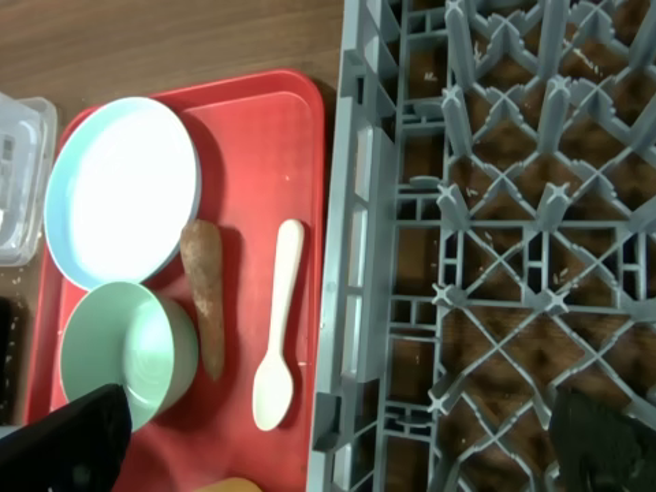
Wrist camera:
<question>Where along the depth axis is pixel <310, 463>, counting from the camera? Give it in millimetres.</question>
<answer>222</answer>
<question>The grey dishwasher rack located at <563, 205> and pixel <340, 330>: distance? Give it in millimetres. If it isn't there, say absent.</question>
<answer>132</answer>
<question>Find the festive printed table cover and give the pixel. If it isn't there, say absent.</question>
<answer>absent</answer>
